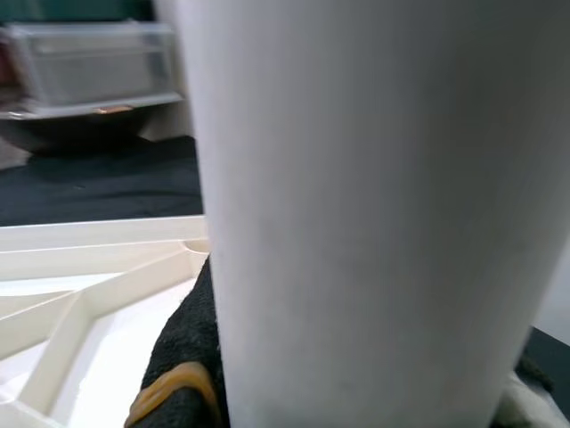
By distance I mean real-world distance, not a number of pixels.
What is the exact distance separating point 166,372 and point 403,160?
0.172ft

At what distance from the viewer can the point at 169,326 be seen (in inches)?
2.66

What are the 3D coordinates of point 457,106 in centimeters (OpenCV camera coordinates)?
(1.9, -1.1, 4.0)

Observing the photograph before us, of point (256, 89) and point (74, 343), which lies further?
point (74, 343)

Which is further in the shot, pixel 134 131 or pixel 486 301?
pixel 134 131

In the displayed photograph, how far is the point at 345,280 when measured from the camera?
0.162 ft

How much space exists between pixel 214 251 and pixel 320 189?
25 millimetres

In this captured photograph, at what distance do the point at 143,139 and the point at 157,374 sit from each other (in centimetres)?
84.3

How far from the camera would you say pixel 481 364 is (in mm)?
57

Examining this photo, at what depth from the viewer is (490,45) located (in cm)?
3.7

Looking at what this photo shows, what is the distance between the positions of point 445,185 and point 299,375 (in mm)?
37

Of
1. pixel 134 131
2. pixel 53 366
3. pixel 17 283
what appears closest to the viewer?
pixel 53 366

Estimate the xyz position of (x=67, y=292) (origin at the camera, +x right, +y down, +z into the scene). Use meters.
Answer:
(-0.191, 0.071, 0.313)

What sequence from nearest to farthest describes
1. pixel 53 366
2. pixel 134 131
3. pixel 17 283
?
1. pixel 53 366
2. pixel 17 283
3. pixel 134 131

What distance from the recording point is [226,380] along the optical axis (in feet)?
0.212

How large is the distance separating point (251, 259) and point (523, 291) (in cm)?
4.0

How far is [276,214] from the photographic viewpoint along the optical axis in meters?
0.049

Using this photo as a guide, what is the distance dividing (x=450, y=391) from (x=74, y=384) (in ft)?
0.850

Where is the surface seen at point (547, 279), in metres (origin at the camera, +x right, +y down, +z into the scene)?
(0.041, 0.011, 0.056)

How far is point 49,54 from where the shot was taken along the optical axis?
0.652 meters

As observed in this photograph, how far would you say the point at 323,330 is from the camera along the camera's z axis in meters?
0.053

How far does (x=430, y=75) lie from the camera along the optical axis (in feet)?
0.126

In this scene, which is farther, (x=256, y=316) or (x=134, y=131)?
(x=134, y=131)
